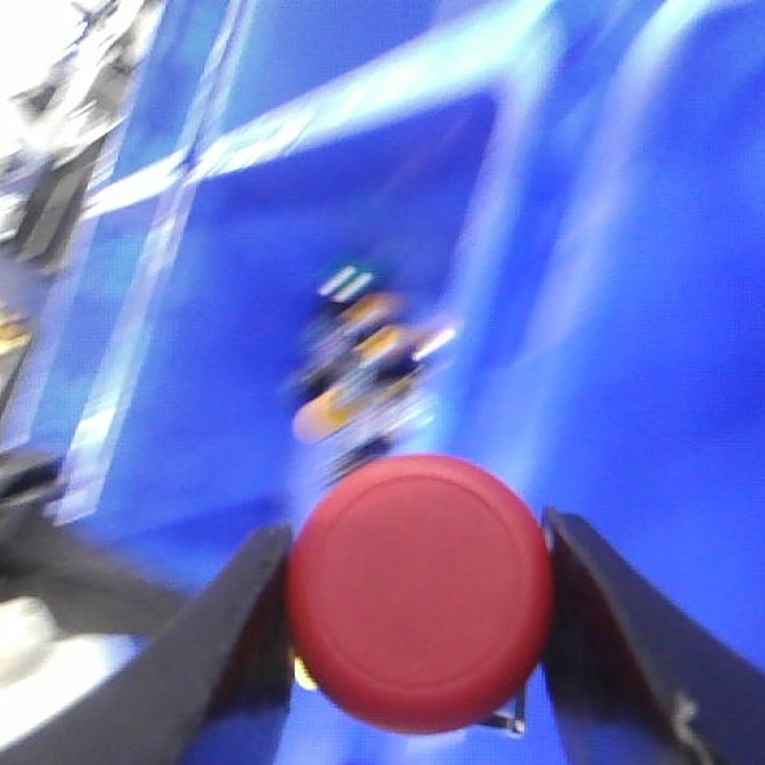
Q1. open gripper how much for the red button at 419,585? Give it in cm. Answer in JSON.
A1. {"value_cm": 3.5}

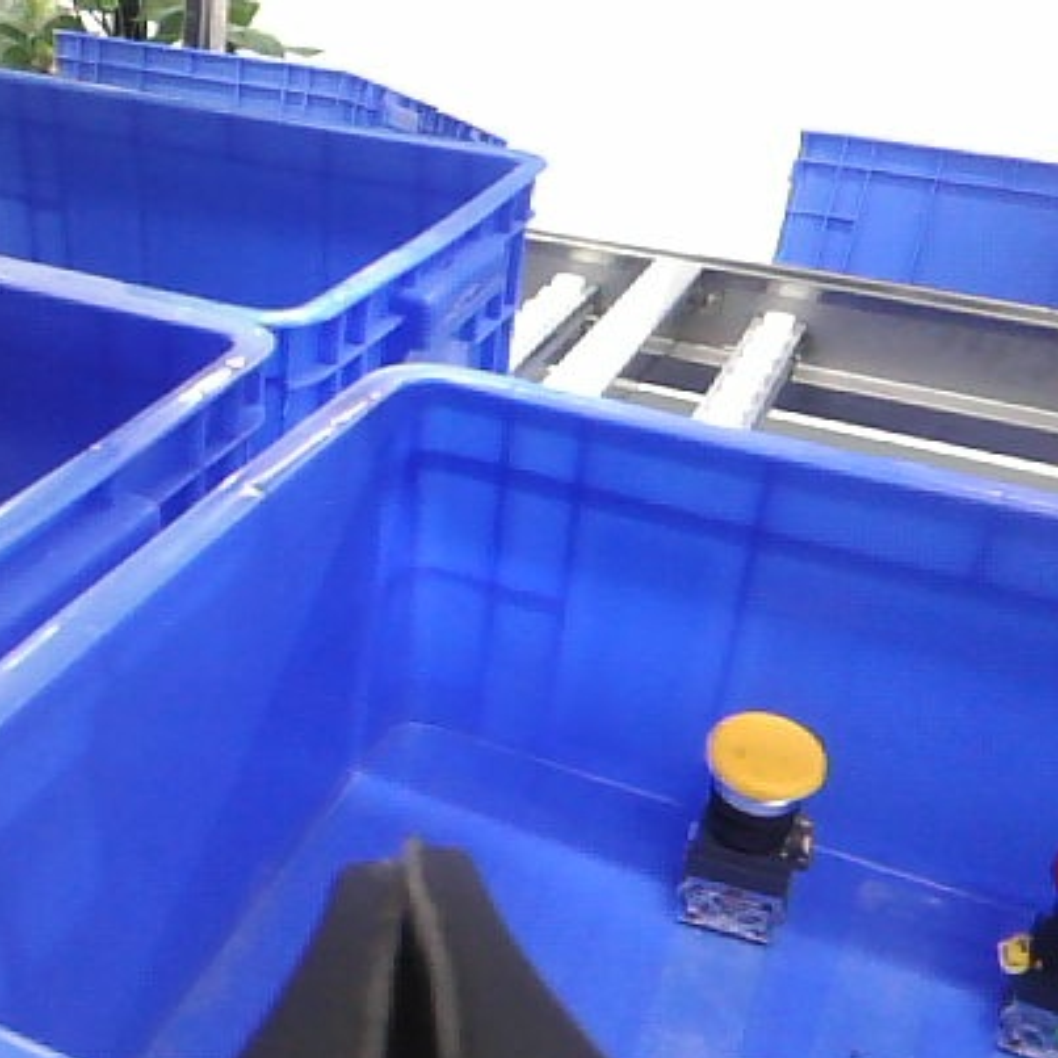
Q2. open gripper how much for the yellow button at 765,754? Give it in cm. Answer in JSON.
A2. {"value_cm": 3.8}

